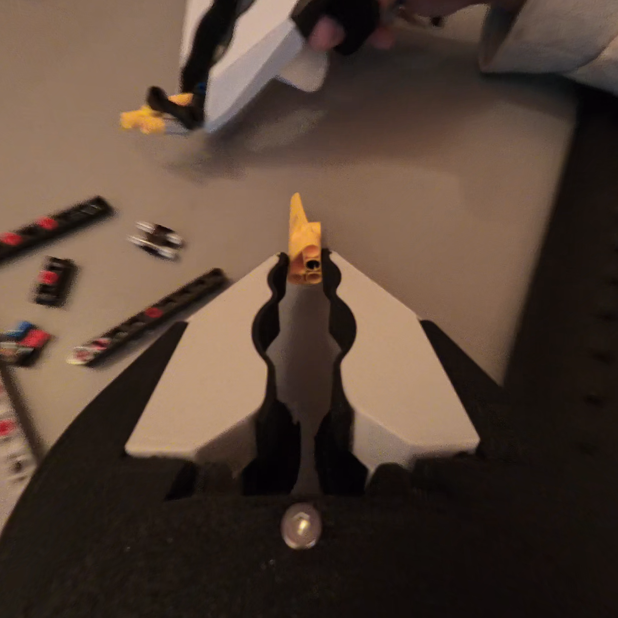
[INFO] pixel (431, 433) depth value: 68 mm
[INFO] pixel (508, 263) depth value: 191 mm
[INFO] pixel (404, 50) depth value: 245 mm
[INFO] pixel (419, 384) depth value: 78 mm
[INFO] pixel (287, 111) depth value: 211 mm
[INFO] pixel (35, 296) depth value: 151 mm
